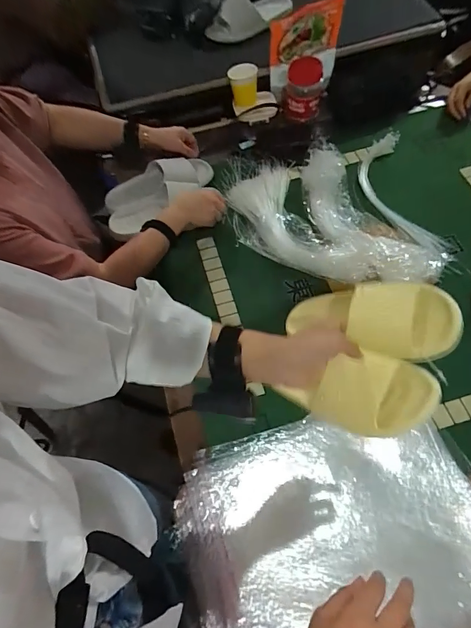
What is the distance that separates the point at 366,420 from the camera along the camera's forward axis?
1.427ft

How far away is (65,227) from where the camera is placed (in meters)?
0.786

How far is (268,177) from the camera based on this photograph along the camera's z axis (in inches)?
35.74

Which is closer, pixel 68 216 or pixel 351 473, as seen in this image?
pixel 351 473

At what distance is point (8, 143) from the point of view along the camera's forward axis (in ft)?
2.372

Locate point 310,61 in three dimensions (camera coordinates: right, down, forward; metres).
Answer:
(0.174, -0.588, 0.914)

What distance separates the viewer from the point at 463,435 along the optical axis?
0.615 meters

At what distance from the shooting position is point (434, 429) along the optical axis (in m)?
0.610

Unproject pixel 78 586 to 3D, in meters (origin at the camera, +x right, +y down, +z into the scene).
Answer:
(-0.137, 0.238, 0.307)

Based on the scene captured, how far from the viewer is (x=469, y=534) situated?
1.774 ft

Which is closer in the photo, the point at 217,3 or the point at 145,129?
the point at 145,129

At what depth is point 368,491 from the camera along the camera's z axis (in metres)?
0.568

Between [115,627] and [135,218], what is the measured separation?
0.732m

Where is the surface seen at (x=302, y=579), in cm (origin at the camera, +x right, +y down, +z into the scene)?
(9.9, 39.2, 52.5)

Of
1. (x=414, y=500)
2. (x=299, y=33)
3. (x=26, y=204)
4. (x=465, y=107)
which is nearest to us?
(x=414, y=500)

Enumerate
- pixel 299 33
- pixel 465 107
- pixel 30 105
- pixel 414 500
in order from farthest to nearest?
pixel 465 107 > pixel 299 33 > pixel 30 105 > pixel 414 500

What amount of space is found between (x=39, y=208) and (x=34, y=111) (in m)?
0.221

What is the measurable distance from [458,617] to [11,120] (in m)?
1.125

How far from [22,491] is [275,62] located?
1.040 metres

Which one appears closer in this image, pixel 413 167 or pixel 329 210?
pixel 329 210

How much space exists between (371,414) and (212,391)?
0.191 m

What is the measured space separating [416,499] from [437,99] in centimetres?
97.3

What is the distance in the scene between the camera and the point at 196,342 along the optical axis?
1.271ft
